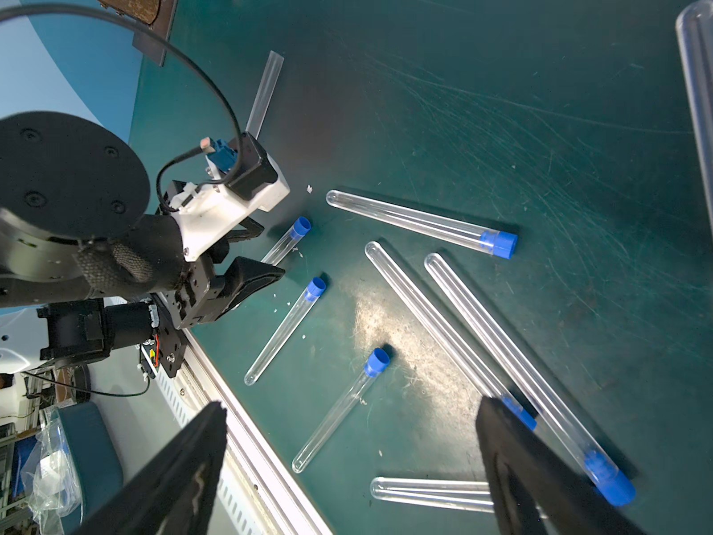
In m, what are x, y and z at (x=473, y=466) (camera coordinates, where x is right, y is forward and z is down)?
(0.082, 0.224, 0.130)

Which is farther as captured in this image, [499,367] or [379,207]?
[379,207]

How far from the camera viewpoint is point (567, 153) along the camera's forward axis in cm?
18.4

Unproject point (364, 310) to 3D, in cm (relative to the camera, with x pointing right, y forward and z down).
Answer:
(0.7, 26.8, 3.4)

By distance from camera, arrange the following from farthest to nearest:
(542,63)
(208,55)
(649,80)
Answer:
1. (208,55)
2. (542,63)
3. (649,80)

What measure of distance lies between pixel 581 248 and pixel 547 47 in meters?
0.120

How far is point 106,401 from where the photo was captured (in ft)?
2.045

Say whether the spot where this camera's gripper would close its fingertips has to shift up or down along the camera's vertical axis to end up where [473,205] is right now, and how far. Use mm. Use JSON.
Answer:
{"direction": "up", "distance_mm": 87}

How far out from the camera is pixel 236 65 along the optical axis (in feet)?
1.184

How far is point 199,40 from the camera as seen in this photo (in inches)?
16.04

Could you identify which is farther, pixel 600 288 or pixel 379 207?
pixel 379 207

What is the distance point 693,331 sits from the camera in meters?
0.160

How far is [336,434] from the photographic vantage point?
0.956ft

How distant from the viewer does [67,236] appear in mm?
151

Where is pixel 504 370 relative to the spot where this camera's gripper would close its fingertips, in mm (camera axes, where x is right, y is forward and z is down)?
(102, 111, 18)

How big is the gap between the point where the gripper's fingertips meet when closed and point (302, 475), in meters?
0.272

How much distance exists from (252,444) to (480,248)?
0.328 m

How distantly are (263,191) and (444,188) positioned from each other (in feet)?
0.447

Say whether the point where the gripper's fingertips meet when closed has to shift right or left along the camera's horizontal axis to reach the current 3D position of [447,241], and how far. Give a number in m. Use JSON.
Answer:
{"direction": "right", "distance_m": 0.070}

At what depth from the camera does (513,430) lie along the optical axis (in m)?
0.084

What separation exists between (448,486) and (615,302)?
16.4cm

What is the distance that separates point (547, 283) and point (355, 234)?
148mm

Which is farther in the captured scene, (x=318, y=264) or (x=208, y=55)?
(x=208, y=55)

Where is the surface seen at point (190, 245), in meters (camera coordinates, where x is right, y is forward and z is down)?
(-0.124, 0.219, -0.016)

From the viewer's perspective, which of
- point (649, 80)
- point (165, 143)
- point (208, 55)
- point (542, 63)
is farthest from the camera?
point (165, 143)

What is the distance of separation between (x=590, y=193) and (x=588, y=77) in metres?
0.064

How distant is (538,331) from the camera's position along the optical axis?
197mm
